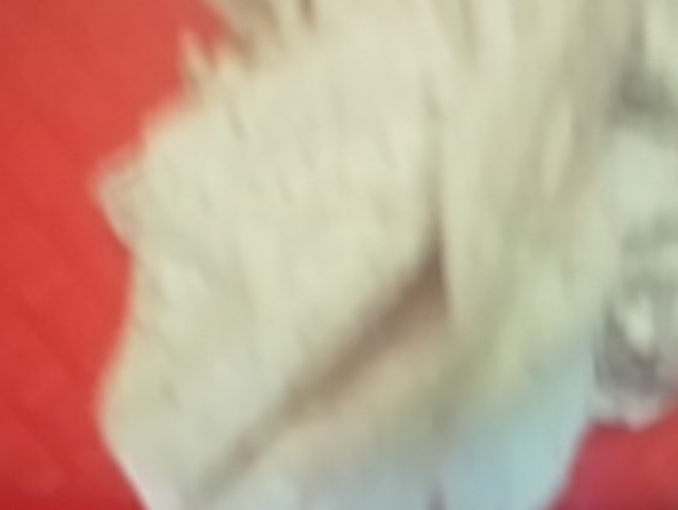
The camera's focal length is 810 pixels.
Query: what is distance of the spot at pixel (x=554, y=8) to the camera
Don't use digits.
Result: Eight centimetres.
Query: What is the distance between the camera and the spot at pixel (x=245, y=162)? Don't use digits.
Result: Nine centimetres.
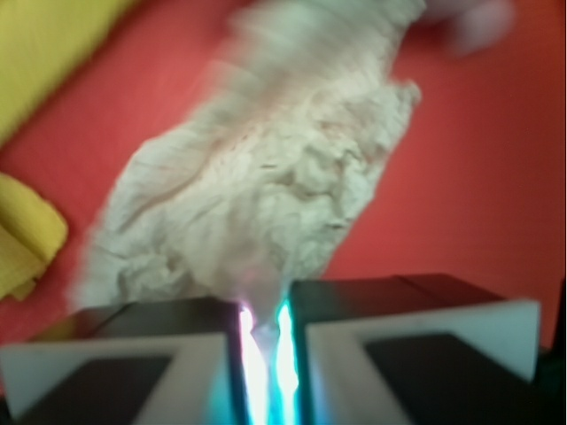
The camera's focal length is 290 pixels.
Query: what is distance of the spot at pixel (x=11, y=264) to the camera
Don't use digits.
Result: Nine centimetres.
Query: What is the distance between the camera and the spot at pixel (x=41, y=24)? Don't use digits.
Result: Nine centimetres.
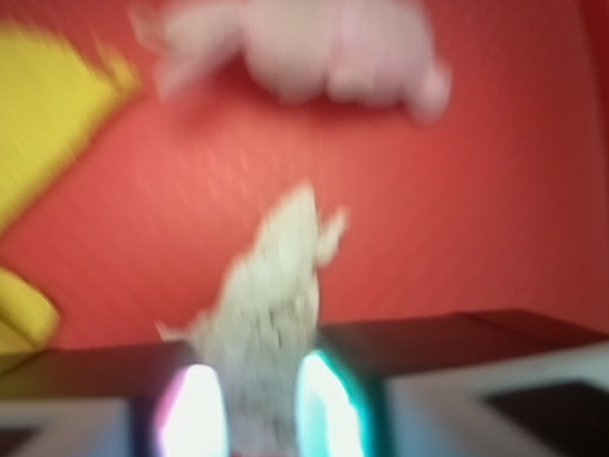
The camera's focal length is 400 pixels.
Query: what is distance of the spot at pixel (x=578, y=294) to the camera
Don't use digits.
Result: Sixteen centimetres.
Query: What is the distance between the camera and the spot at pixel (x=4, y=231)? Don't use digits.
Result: Fourteen centimetres.
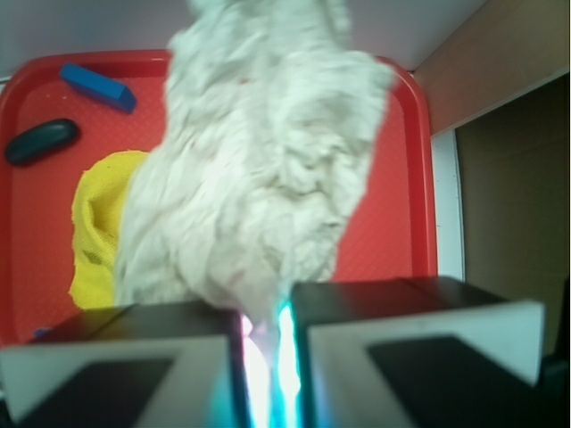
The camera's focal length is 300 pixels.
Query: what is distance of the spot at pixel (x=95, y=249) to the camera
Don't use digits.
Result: Twenty-three centimetres.
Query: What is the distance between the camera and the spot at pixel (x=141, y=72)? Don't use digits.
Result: Twenty-seven centimetres.
